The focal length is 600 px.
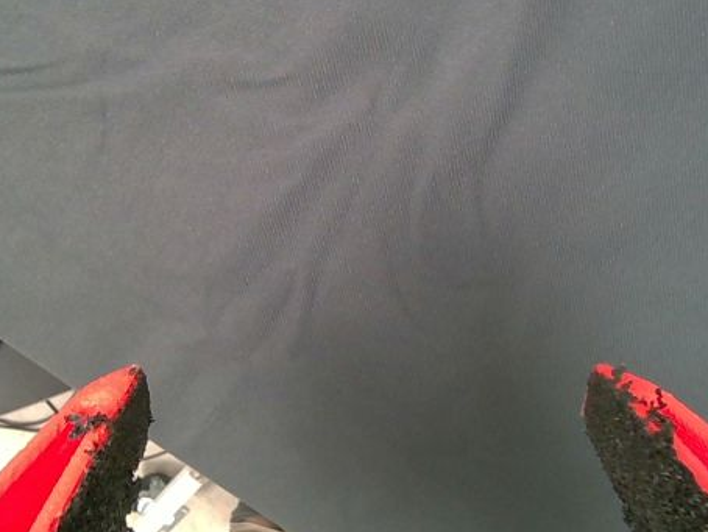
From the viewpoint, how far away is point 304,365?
218 mm

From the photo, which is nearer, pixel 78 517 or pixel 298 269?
pixel 78 517

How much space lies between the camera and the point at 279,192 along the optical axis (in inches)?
7.82

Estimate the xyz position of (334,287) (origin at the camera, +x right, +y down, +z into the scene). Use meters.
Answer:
(-0.007, 0.007, 0.209)

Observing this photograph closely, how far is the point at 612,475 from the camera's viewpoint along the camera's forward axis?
0.092 m

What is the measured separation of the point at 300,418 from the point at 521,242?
4.01 inches

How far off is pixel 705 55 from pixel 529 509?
17.1 centimetres

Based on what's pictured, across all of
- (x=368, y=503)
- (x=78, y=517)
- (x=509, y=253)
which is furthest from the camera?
(x=368, y=503)

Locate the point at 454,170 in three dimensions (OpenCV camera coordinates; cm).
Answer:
(3.2, -3.1, 19.7)

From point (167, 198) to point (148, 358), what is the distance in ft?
0.198

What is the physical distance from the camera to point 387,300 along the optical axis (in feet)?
0.692

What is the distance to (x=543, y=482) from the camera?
0.233 m

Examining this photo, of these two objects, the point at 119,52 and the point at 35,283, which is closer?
the point at 119,52

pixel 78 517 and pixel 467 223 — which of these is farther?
pixel 467 223

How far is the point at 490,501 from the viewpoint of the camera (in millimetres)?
236

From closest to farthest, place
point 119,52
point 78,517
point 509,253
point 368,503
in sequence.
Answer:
point 78,517 → point 119,52 → point 509,253 → point 368,503

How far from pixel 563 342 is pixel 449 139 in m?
0.083

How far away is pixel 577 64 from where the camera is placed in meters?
0.188

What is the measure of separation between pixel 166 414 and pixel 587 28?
0.195 meters

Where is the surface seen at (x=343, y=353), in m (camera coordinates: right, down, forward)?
(-0.004, 0.031, 0.217)

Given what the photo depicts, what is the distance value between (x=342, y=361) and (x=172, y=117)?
0.102 m

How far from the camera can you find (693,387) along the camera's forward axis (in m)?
0.223

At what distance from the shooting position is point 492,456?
230mm
